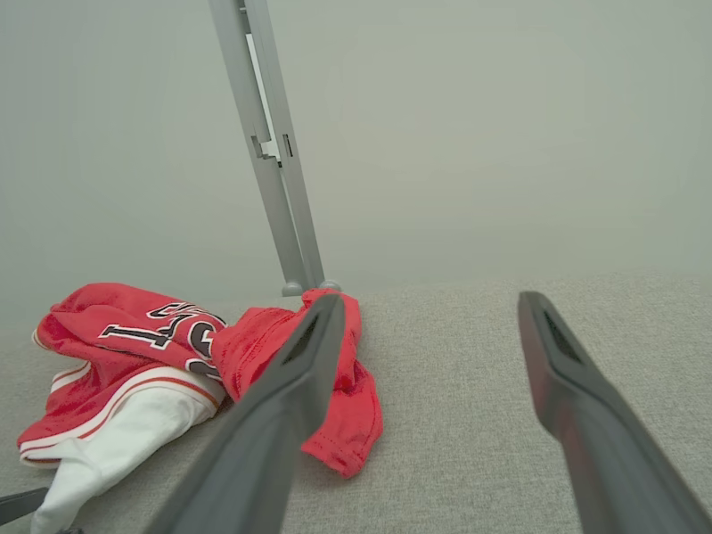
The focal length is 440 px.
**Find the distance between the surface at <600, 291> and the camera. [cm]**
41.8 cm

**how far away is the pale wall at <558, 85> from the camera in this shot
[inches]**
25.1 in

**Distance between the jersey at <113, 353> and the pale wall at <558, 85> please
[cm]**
66.3 cm

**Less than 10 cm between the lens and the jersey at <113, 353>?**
no

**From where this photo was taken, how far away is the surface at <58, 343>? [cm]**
34.7 cm

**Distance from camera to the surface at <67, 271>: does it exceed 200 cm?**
no

